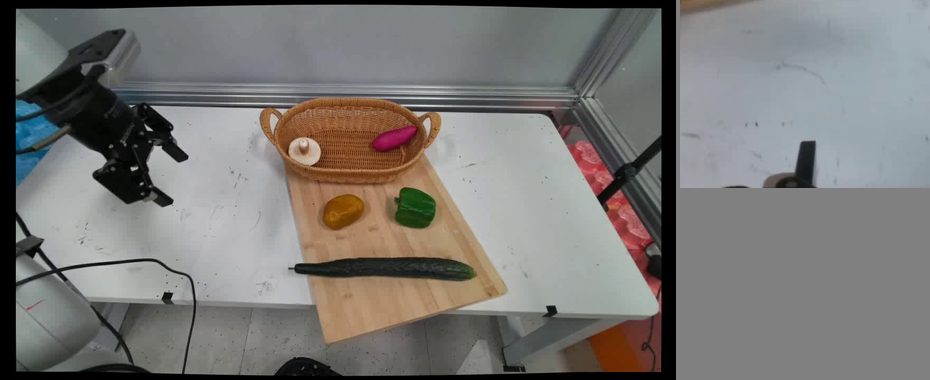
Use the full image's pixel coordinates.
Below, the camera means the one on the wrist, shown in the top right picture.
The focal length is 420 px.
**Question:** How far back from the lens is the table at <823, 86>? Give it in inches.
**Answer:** roughly 15.9 inches

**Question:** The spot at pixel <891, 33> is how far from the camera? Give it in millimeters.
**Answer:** roughly 405 millimeters

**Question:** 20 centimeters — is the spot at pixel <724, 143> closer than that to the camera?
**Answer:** no

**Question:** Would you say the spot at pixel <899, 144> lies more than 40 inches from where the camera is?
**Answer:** no

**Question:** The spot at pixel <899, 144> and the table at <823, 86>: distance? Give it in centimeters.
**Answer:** roughly 9.2 centimeters

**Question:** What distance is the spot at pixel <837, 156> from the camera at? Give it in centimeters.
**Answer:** roughly 39.8 centimeters

